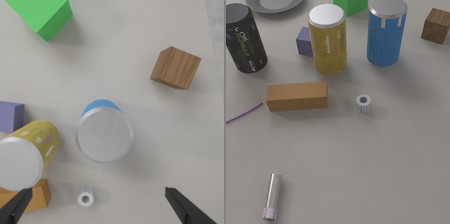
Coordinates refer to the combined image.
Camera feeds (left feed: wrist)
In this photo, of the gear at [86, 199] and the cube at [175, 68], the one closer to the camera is the cube.
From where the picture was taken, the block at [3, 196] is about 32 cm away.
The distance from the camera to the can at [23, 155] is 22 cm.
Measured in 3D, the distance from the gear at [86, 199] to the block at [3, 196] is 14 cm.
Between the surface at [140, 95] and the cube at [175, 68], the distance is 7 cm.
